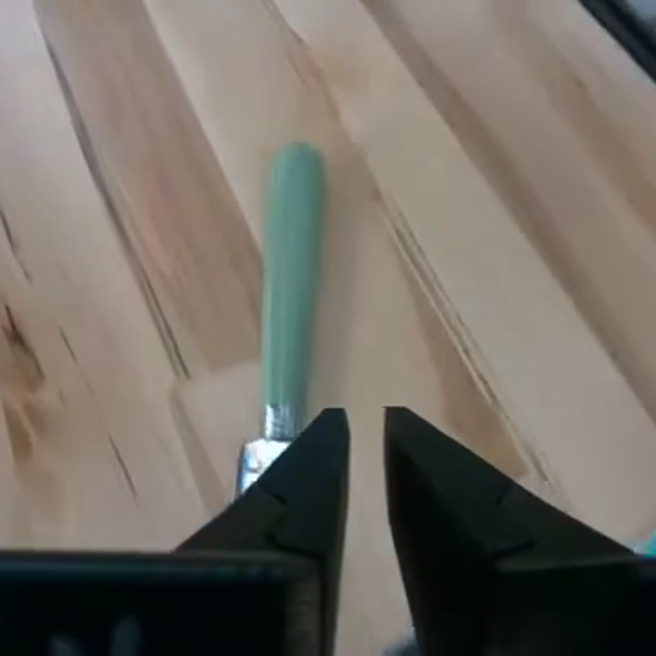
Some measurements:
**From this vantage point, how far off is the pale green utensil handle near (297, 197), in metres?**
0.180 metres

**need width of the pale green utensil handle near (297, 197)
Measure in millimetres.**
14 millimetres

